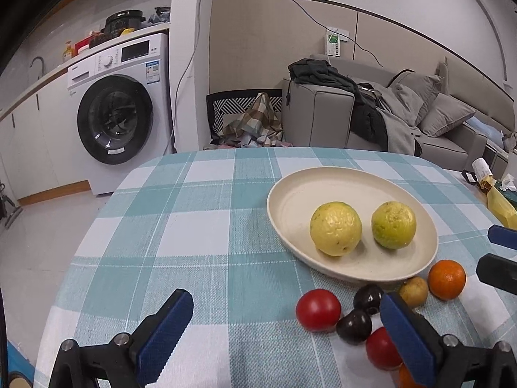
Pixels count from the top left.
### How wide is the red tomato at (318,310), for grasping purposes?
32mm.

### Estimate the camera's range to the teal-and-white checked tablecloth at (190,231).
231mm.

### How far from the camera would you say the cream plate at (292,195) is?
278mm.

